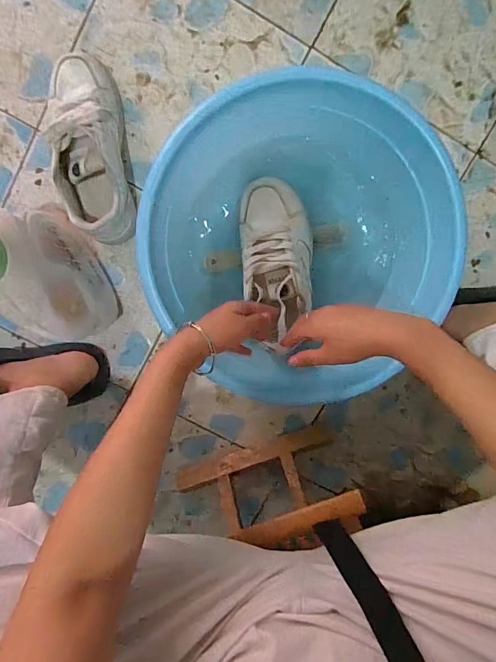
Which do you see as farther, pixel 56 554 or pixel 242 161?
pixel 242 161

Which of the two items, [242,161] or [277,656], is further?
[242,161]

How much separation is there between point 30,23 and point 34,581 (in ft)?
2.298

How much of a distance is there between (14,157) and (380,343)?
0.591 metres

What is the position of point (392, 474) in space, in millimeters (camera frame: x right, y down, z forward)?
(251, 249, 692)

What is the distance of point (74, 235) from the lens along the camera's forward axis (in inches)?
24.04

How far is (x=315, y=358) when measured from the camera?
424mm

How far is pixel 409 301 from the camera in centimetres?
59.1

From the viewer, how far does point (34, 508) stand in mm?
354

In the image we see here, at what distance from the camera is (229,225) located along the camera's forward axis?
62.5 cm

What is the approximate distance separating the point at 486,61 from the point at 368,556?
707mm

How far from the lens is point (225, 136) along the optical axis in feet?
1.788

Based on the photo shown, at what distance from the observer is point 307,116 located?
550mm

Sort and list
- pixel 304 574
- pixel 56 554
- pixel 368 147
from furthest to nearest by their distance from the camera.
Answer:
pixel 368 147 > pixel 304 574 > pixel 56 554

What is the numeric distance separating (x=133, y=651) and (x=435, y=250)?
1.764ft

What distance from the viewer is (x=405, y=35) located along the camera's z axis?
1.943 ft

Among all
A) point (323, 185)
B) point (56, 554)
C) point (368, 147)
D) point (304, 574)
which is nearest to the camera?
point (56, 554)

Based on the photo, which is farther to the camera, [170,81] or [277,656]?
[170,81]

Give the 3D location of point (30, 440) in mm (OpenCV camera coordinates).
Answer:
(-235, 118, 430)

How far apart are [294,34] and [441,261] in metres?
0.397

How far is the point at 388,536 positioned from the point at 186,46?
698 millimetres

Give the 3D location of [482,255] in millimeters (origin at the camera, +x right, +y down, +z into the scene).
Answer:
(386, -124, 655)

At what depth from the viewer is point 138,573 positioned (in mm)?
377
